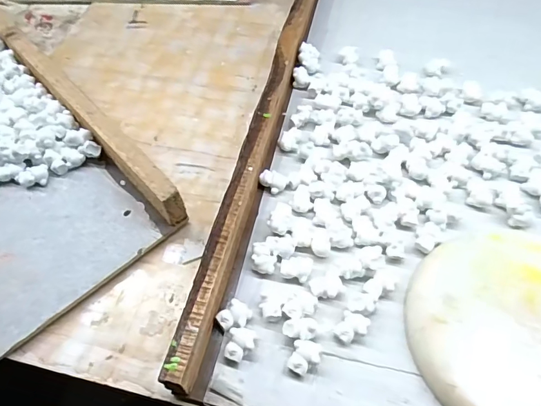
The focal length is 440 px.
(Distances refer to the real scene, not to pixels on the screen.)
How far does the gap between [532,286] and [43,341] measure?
37.6cm

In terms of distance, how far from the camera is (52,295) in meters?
0.348

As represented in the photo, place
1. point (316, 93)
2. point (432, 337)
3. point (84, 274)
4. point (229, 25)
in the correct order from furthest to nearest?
point (229, 25) → point (316, 93) → point (84, 274) → point (432, 337)

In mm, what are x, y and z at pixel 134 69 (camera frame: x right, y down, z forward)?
(-165, -162, 529)

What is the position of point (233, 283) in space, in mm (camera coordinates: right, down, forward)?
(-30, 65, 357)

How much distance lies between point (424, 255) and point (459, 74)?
0.745 ft

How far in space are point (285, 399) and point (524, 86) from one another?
39.1 centimetres

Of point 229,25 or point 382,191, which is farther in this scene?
point 229,25

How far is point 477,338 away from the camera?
312mm

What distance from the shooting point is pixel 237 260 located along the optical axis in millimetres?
368

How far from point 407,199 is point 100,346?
0.917 ft

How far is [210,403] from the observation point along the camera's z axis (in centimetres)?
30.8

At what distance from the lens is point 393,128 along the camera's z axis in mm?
429

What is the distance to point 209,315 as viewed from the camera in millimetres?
315

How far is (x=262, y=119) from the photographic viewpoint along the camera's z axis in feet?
1.342

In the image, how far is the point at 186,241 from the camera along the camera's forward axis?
0.384 metres

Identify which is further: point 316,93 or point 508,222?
point 316,93

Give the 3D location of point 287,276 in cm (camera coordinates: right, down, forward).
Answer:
(1.3, 5.9, 35.4)

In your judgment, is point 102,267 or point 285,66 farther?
point 285,66

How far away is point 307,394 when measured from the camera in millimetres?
309

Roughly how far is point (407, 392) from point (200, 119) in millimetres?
325

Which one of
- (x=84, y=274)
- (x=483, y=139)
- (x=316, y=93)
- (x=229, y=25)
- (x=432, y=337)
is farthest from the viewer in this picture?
(x=229, y=25)

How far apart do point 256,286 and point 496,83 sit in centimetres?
33.3
